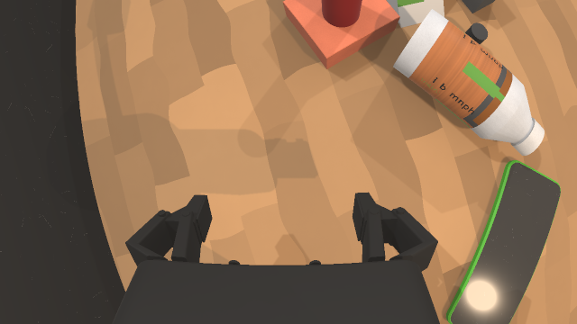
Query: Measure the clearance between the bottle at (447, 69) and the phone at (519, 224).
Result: 12 millimeters
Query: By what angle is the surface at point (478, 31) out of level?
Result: 1 deg
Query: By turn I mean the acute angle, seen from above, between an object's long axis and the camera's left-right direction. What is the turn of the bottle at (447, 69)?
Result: 38 deg
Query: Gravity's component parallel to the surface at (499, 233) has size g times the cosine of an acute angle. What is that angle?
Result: 90 deg
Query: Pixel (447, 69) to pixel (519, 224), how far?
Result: 155 millimeters
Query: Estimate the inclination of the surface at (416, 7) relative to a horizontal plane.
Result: 48 deg
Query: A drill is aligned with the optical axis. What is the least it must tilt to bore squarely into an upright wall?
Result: 82 deg
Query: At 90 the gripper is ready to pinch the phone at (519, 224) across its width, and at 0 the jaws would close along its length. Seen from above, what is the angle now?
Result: 67 deg
